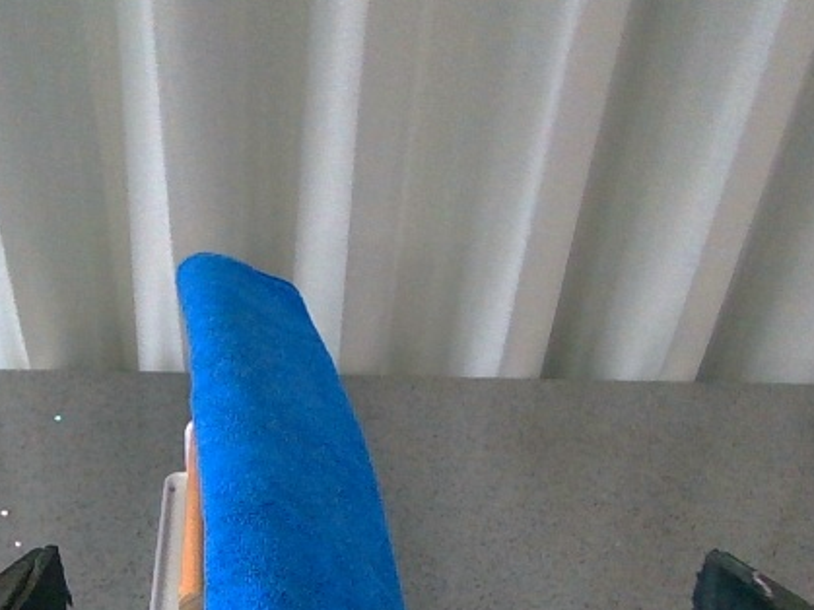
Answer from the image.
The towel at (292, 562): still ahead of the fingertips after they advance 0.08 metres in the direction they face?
Yes
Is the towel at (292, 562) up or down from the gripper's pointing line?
down
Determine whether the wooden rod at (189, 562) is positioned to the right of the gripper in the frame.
No
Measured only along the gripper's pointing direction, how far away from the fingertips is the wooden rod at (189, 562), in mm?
173
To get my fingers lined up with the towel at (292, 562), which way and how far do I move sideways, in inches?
left by 0.5
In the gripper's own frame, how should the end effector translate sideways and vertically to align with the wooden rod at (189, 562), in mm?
left by 55, down by 144
